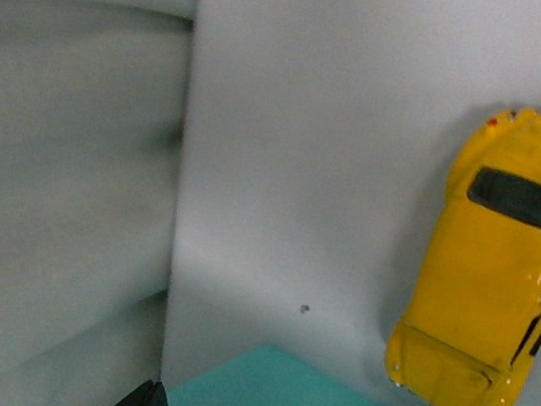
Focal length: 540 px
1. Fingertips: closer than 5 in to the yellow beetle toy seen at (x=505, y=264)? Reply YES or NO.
YES
